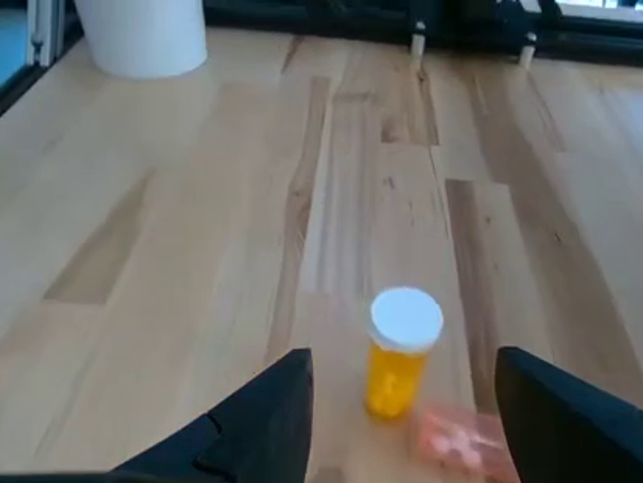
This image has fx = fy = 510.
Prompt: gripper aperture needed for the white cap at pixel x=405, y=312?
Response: 1.0in

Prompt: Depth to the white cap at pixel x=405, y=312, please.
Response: 7.2in

